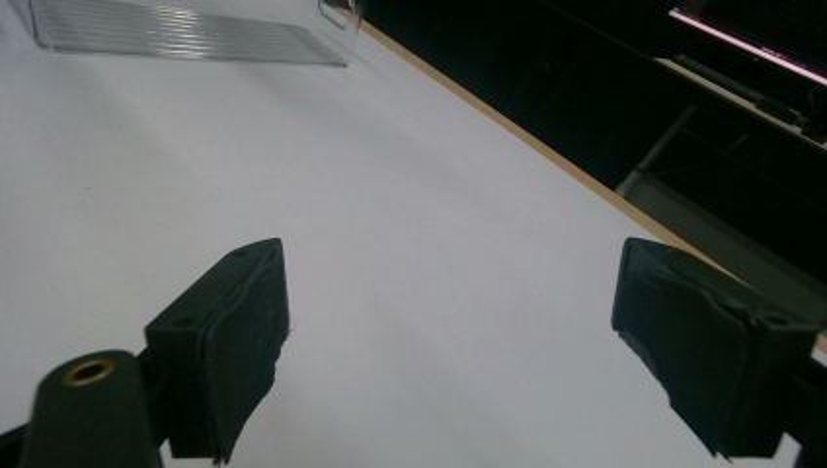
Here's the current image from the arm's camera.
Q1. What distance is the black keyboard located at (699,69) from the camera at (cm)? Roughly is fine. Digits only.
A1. 126

